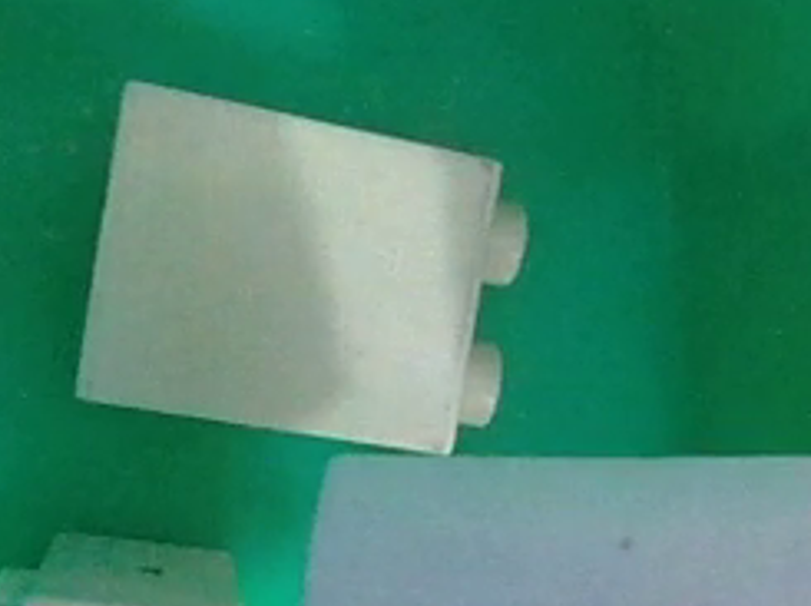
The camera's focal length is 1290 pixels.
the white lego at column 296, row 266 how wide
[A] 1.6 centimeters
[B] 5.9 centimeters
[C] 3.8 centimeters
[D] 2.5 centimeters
[C]

